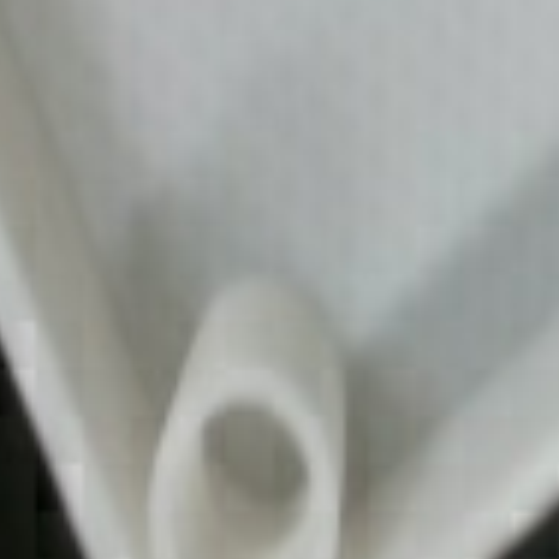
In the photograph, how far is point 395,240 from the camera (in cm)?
18.6

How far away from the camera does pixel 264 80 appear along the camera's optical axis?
0.182 meters

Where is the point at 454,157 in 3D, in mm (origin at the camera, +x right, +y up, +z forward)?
(34, 13, 181)

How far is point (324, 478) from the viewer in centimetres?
16.6

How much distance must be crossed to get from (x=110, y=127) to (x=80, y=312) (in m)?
0.021

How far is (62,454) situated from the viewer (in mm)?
165

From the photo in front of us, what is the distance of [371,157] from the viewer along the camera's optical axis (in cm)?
18.3

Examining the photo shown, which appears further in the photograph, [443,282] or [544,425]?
[443,282]

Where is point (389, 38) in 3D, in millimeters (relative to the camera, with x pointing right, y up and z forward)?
(21, 26, 178)

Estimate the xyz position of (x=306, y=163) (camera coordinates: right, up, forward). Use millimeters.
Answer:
(5, 13, 184)

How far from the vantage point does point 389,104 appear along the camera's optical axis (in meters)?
0.180

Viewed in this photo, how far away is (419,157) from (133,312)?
59 mm

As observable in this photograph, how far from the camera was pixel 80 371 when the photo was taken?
0.567 ft

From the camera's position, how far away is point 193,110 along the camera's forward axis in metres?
0.185

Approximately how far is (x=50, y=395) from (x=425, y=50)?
7.5cm

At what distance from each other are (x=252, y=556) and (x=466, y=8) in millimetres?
71

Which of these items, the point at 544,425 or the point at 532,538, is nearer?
the point at 544,425

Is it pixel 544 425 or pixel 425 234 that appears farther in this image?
pixel 425 234

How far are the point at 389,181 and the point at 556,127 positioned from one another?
3.3 centimetres

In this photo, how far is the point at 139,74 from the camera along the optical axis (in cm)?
18.4
